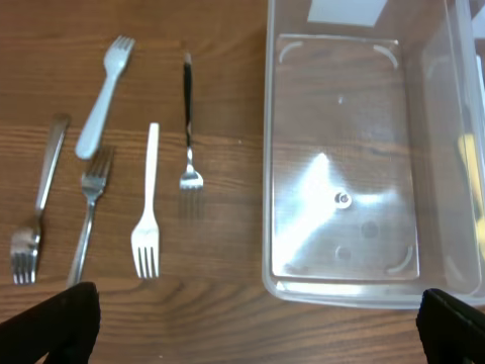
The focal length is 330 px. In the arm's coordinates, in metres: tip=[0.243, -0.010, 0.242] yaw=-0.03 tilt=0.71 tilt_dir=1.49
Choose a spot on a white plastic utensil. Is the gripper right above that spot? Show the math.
White plastic utensil: pixel (116, 56)
Going straight down, the gripper lands at: (247, 277)
Error right in the image ≈ -0.159 m
Error up in the image ≈ 0.247 m
Image right, in the arm's axes = (cos(yaw), sin(yaw)) = (cos(-0.03), sin(-0.03)) = (1.000, -0.030)
Image up, in the arm's axes = (-sin(yaw), cos(yaw)) = (0.030, 1.000)
Move = error right × image right + error up × image up = -0.159 × (1.000, -0.030) + 0.247 × (0.030, 1.000) = (-0.152, 0.252) m
Target = tip + move = (0.243, -0.010) + (-0.152, 0.252) = (0.091, 0.242) m
Distance to move = √((-0.152)² + 0.252²) = 0.294 m
Lined up (within 0.02 m)? 0.294 ≥ 0.02, so no
